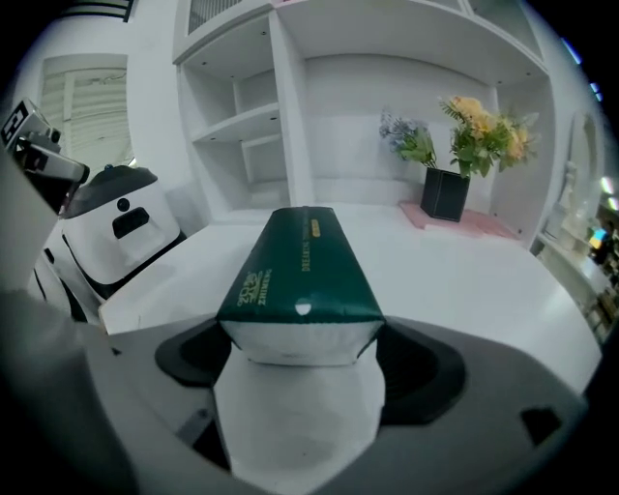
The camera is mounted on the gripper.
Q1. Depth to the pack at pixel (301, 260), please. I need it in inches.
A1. The pack at pixel (301, 260) sits about 4.2 inches away.

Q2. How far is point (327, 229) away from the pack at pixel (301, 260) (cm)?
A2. It comes to 4.6 centimeters.

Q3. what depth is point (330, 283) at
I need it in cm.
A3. That's 9.3 centimeters.

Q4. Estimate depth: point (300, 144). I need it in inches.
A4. Somewhere near 11.7 inches.

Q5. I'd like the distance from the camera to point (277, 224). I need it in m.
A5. The camera is 0.143 meters from point (277, 224).

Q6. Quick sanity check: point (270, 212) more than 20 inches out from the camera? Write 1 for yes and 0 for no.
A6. 0

